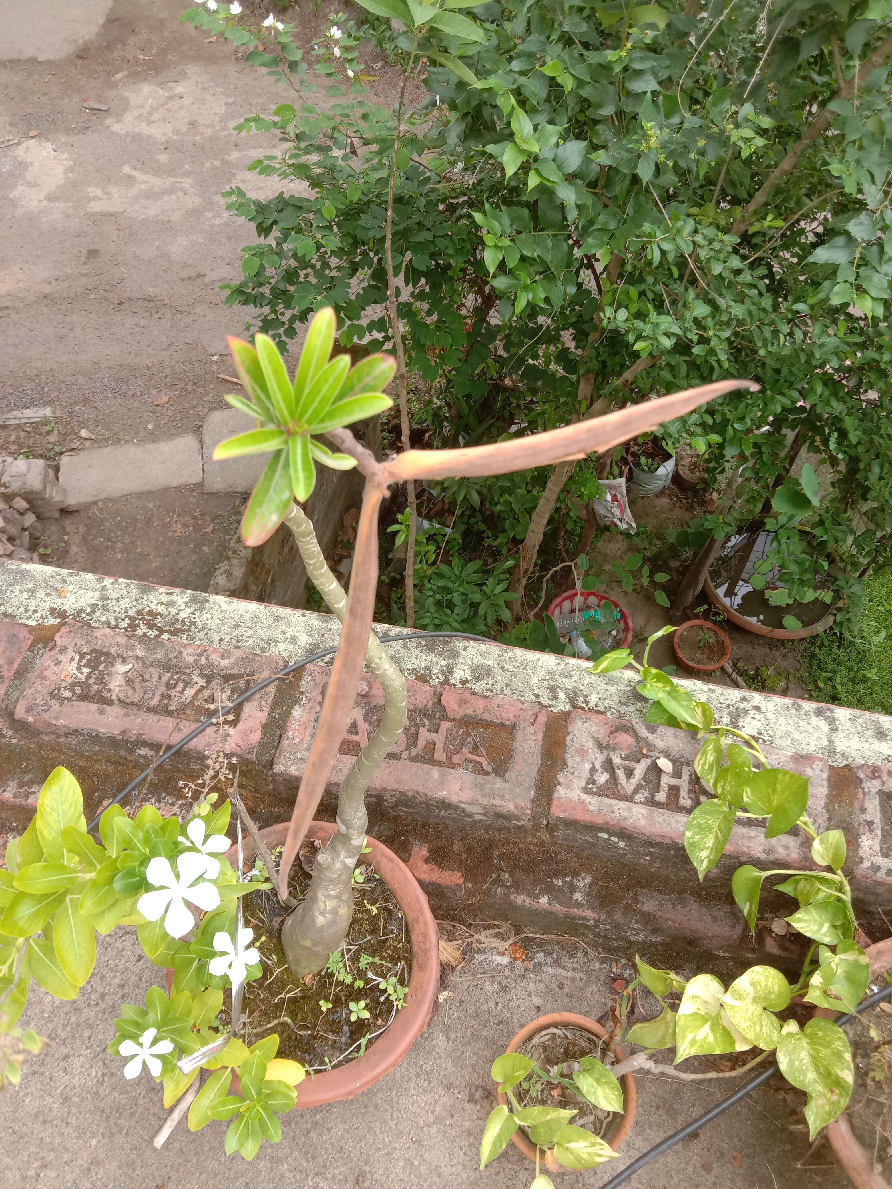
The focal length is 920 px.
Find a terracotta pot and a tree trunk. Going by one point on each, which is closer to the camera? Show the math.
Terracotta pot: at (418, 974), depth ≈ 85.0 cm
Tree trunk: at (353, 822), depth ≈ 73.5 cm
Depths: 73.5 < 85.0
Closer: tree trunk
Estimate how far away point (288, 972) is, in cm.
85.5
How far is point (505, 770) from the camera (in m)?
0.904
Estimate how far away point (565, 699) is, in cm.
95.6
